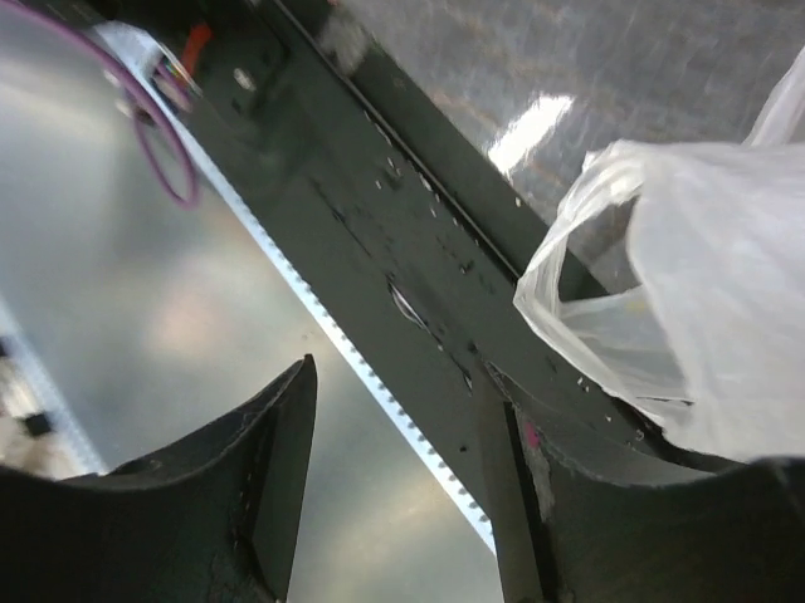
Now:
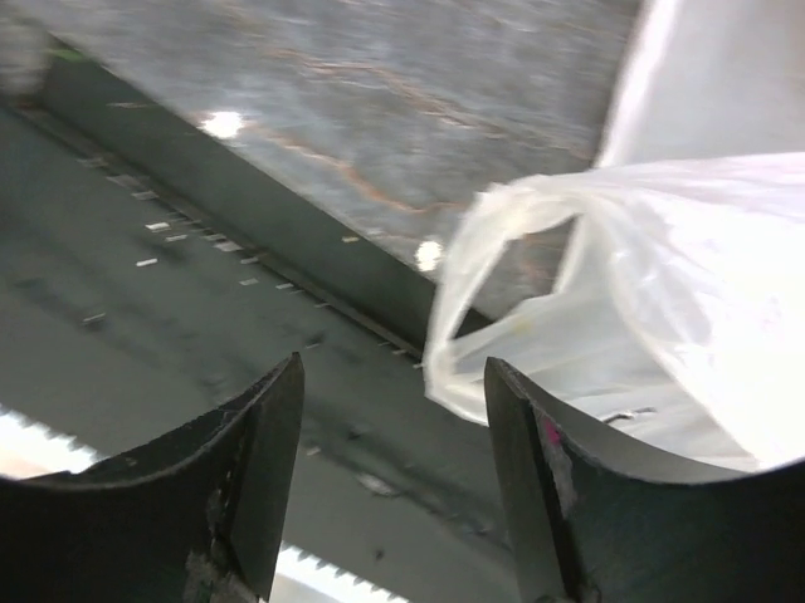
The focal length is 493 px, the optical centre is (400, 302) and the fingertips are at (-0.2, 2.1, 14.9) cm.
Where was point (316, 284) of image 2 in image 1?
[479, 227]
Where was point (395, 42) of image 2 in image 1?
[582, 49]
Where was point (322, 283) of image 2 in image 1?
[484, 227]
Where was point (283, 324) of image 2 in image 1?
[449, 249]
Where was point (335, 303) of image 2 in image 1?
[490, 244]
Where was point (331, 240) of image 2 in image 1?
[499, 198]
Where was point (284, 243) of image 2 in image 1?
[467, 192]
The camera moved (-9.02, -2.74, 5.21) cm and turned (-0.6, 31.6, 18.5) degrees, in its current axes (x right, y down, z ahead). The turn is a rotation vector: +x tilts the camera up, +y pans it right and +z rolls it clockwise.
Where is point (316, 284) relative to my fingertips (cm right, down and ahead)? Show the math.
In image 1: (479, 227)
Lens distortion: small
Without the rotation = (479, 227) rotated by (0.6, -31.6, -18.5) degrees = (168, 239)
Disparity in x = 168 - 316 = -148 px
Pixels from centre = 168 - 400 = -232 px
Depth = (focal length × move right - pixels from centre × move ahead) / disparity = (493 × (-9.02) - (-232) × 5.21) / (-148) = (-4446.86 - (-1208.72)) / (-148) = -3238.14 / (-148) = 21.9 cm
Right of the camera = (x - centre x) × depth / focal length = (316 - 400) × 21.9 / 493 = -3.7 cm
Down from the camera = (y - centre y) × depth / focal length = (284 - 302) × 21.9 / 493 = -0.8 cm
From the fingertips = (right, down, depth) - fingertips = (-3.7, -0.8, 21.9) - (-0.2, 2.1, 14.9) = (-3.5, -2.9, 7.0) cm
Between the fingers? no
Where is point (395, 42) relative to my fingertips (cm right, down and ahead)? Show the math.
In image 1: (582, 49)
Lens distortion: small
Without the rotation = (582, 49) rotated by (0.6, -31.6, -18.5) degrees = (215, 42)
Disparity in x = 215 - 395 = -180 px
Pixels from centre = 215 - 400 = -185 px
Depth = (focal length × move right - pixels from centre × move ahead) / disparity = (493 × (-9.02) - (-185) × 5.21) / (-180) = (-4446.86 - (-963.85)) / (-180) = -3483.01 / (-180) = 19.4 cm
Right of the camera ≈ -0.2 cm
Down from the camera ≈ -10.4 cm
From the fingertips = (right, down, depth) - fingertips = (-0.2, -10.4, 19.4) - (-0.2, 2.1, 14.9) = (0.0, -12.5, 4.5) cm
Between the fingers? no
